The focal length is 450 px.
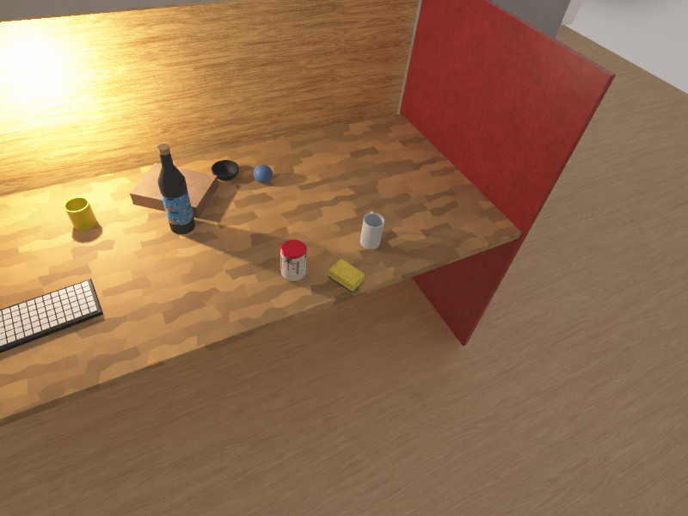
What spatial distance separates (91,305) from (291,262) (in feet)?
1.772

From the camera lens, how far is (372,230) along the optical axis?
139.6 centimetres

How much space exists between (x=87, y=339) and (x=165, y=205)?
429 millimetres

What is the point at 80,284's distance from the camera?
125.3cm

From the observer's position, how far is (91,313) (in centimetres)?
119.7

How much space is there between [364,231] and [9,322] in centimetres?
98.4

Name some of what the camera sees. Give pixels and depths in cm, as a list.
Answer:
- keyboard (48,314): 118.1 cm
- sponge (346,275): 133.0 cm
- mug (371,233): 140.5 cm
- bowl (225,169): 164.7 cm

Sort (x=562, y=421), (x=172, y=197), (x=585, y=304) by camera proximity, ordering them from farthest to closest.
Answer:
(x=585, y=304)
(x=562, y=421)
(x=172, y=197)

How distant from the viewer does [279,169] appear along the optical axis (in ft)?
5.535

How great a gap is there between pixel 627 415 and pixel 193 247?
1.920 m

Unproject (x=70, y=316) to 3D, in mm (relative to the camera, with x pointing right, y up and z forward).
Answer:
(-713, -153, 1182)

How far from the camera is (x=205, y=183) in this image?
152.4 cm

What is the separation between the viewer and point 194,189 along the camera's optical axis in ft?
4.922

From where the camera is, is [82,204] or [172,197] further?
[82,204]

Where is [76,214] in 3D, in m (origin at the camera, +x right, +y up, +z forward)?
(-0.796, 0.129, 1.353)

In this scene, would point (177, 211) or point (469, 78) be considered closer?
point (177, 211)

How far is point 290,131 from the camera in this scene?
6.179 feet

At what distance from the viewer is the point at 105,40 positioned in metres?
1.347
